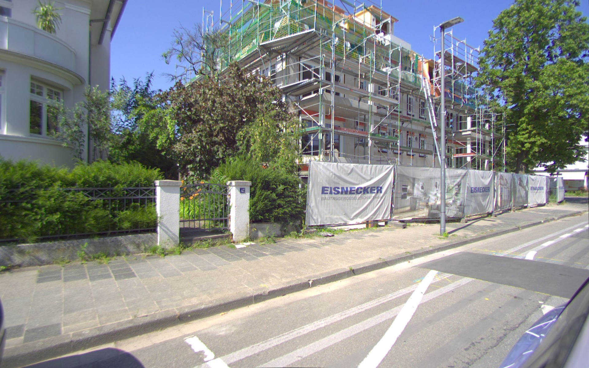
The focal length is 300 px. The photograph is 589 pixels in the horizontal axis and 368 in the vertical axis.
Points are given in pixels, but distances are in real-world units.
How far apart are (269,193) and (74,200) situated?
4107 mm

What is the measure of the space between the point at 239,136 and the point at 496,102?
2225 cm

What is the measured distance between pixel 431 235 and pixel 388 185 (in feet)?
7.02

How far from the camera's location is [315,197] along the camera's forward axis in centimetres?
845

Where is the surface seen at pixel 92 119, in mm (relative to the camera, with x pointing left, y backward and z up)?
(6337, -9751, 1878)

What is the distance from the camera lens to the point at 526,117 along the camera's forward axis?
25.8 metres

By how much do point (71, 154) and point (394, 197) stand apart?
1118 centimetres

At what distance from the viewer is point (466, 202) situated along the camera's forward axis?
11414mm

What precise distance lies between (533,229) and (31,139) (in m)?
16.4

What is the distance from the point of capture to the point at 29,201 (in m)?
5.16

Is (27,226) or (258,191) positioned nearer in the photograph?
(27,226)

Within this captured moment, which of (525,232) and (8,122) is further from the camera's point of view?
(525,232)

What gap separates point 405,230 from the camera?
29.7 ft

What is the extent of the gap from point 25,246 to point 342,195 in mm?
7086

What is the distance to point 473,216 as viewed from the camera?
13.1 m

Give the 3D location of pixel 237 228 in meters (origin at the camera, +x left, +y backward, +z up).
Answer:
(1.28, -7.29, -1.10)

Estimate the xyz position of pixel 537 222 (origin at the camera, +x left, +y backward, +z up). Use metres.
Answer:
(-9.73, -12.02, -1.60)

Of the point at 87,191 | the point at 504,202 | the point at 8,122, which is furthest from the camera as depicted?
the point at 504,202

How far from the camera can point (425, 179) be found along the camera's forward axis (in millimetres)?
10553

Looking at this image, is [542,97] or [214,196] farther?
[542,97]

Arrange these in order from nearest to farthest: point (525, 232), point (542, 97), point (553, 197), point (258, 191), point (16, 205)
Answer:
1. point (16, 205)
2. point (258, 191)
3. point (525, 232)
4. point (542, 97)
5. point (553, 197)

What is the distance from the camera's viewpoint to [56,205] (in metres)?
5.30

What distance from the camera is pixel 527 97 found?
2592 centimetres
